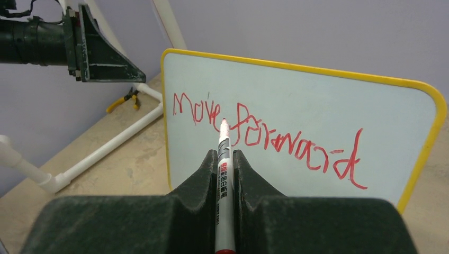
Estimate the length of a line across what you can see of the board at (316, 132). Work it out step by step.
True size ≈ 35.4 cm
Endpoints: (164, 117), (431, 145)
Size in pixels = √((431 − 164)² + (145 − 117)²) = 268 px
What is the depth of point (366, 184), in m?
0.224
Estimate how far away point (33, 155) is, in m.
0.642
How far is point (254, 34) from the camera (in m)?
0.662
